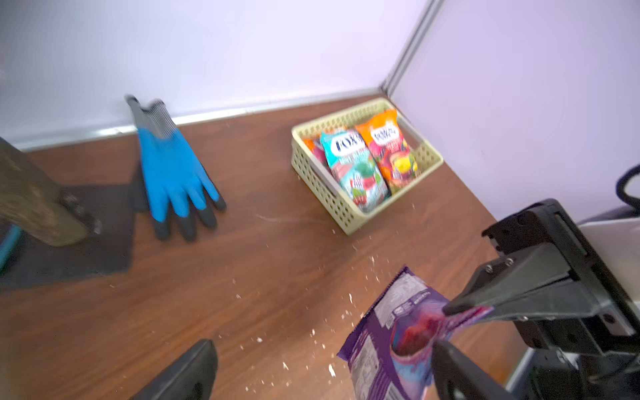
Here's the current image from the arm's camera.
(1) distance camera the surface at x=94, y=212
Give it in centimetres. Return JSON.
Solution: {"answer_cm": 33.8}
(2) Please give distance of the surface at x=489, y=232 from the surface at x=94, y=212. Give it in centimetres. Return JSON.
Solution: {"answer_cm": 51.6}
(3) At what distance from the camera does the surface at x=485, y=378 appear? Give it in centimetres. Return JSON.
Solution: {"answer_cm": 7.0}
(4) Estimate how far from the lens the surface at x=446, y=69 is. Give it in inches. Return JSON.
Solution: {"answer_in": 24.6}
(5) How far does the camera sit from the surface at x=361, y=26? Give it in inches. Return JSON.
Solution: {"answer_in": 21.9}
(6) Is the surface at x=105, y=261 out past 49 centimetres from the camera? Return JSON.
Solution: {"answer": false}
